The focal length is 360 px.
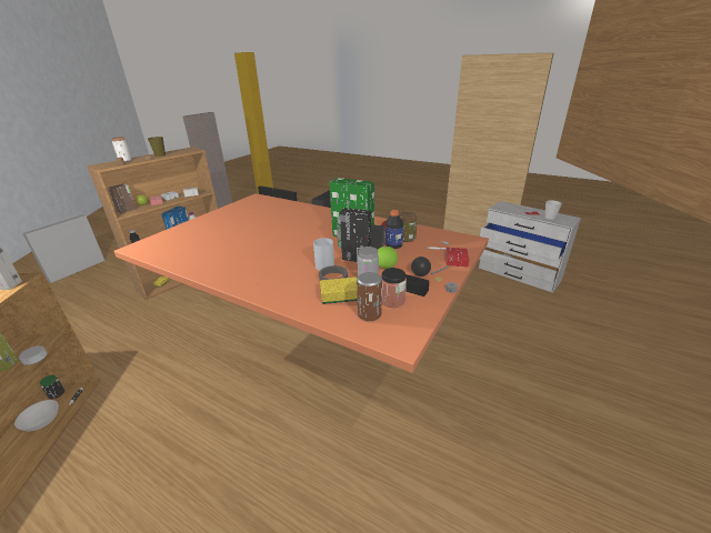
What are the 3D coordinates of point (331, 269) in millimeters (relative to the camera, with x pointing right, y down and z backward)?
(-79, 9, -1193)

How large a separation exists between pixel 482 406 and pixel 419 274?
88.7 cm

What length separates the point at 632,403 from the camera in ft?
5.40

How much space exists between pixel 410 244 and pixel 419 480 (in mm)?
900

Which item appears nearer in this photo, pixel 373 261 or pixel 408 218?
pixel 373 261

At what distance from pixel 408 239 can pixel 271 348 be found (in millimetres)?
1093

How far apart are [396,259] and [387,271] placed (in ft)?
0.61

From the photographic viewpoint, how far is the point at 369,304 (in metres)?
0.94

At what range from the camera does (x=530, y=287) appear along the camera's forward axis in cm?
250.0

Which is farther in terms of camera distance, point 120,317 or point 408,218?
point 120,317

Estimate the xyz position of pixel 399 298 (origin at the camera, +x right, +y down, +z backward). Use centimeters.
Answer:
(12.3, 8.9, -100.4)

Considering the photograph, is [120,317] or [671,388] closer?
[671,388]

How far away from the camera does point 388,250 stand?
3.882 ft

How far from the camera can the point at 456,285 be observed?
42.71 inches

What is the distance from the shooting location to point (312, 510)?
128.6cm

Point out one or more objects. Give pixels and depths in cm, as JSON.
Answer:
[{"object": "jar", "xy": [393, 288], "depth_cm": 98.4}, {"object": "bottle", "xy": [393, 230], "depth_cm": 130.7}, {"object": "box", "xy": [457, 257], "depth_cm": 121.9}]

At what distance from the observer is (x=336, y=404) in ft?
5.51

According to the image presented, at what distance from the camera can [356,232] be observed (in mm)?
1205
